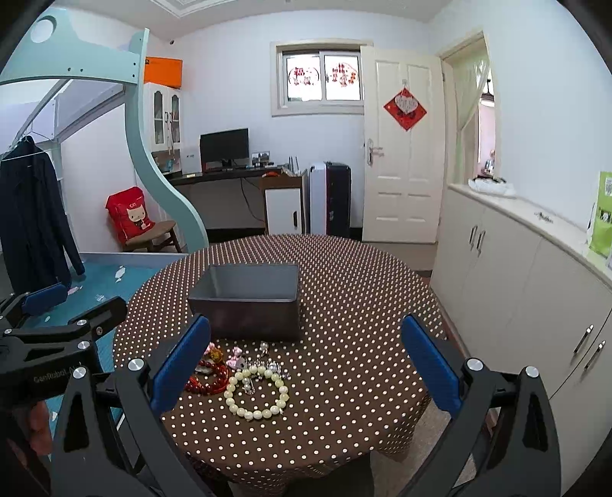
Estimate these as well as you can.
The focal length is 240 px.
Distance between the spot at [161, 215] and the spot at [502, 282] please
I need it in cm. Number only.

252.1

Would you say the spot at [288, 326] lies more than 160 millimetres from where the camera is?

yes

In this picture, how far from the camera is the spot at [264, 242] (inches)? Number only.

24.2

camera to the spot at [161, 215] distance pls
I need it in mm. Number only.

1916

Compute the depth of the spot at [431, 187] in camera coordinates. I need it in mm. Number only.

2059

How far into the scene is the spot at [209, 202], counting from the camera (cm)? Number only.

242.2

